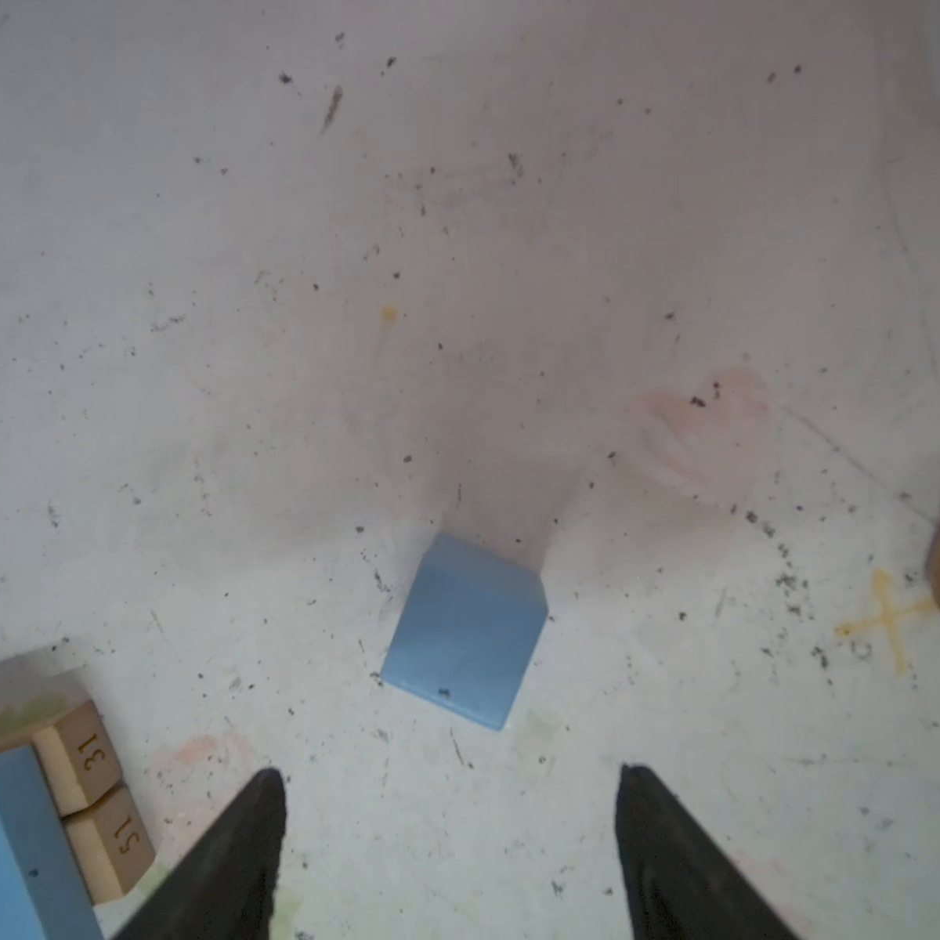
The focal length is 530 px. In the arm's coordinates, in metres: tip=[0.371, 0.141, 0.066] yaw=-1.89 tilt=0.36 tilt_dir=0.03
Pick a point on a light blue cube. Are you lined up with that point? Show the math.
Light blue cube: at (468, 631)
Where the gripper would land: (461, 719)
Gap right in the image: about 0.002 m
Gap up in the image: about 0.020 m
Image right, in the arm's axes = (cos(yaw), sin(yaw)) = (cos(-1.89), sin(-1.89)) = (-0.314, -0.949)
Image up, in the arm's axes = (-sin(yaw), cos(yaw)) = (0.949, -0.314)
Move = gap right * image right + gap up * image up = 0.002 * (-0.314, -0.949) + 0.020 * (0.949, -0.314) = (0.018, -0.008) m
Target = tip + move = (0.371, 0.141) + (0.018, -0.008) = (0.389, 0.133) m
Distance to move = sqrt(0.018^2 + (-0.008)^2) = 0.01970 m
Lined up (within 0.02 m)? 0.01970 < 0.02, so yes
